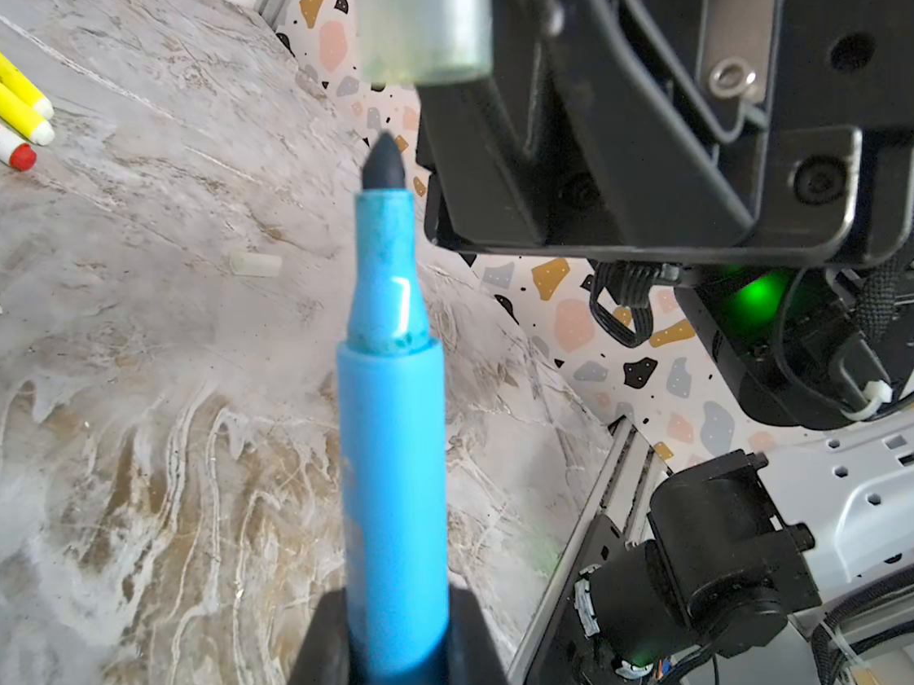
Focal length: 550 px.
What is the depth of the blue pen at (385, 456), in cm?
6.9
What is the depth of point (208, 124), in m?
0.499
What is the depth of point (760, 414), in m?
0.208
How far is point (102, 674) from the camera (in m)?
0.206
